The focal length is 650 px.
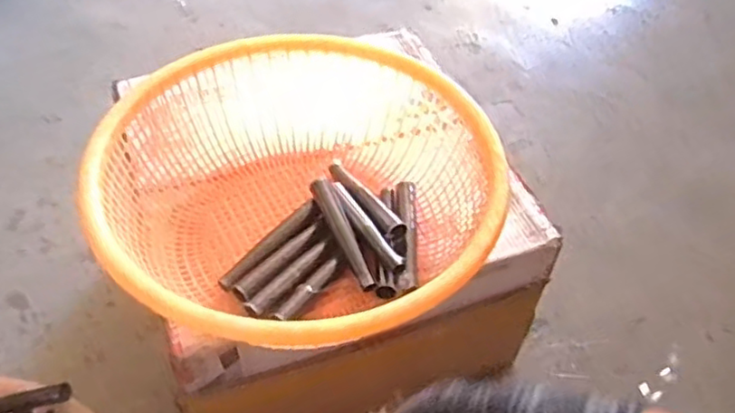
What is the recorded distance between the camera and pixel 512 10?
1.580 metres

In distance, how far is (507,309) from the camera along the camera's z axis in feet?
2.882

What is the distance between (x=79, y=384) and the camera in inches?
35.51

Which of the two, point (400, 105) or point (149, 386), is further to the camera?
point (149, 386)

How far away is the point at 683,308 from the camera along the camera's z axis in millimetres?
1031

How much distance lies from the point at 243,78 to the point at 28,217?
560 mm

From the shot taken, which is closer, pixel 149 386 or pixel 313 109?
pixel 313 109

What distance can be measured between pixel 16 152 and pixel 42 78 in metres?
0.200

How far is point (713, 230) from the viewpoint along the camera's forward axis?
1.196 metres

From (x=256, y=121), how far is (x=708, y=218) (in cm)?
88.5

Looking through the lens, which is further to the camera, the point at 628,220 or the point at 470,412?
the point at 628,220

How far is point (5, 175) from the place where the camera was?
116.1cm

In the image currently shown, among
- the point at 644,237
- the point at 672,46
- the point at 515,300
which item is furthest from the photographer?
the point at 672,46

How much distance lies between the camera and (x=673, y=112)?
1373 mm

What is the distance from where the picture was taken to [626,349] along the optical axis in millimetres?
1049

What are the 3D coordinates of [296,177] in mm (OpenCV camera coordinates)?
(-86, -36, 790)

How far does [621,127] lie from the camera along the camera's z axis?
52.43 inches

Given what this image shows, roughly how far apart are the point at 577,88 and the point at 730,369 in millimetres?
665

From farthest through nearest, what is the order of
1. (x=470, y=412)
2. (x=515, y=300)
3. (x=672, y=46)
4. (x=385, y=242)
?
1. (x=672, y=46)
2. (x=515, y=300)
3. (x=385, y=242)
4. (x=470, y=412)

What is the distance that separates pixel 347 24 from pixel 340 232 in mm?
903

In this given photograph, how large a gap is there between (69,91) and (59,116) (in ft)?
0.232

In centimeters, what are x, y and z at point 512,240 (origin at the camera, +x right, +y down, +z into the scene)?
(16.8, 3.9, 75.3)

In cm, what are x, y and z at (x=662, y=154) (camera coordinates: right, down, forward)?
(58.6, -10.4, 129.5)
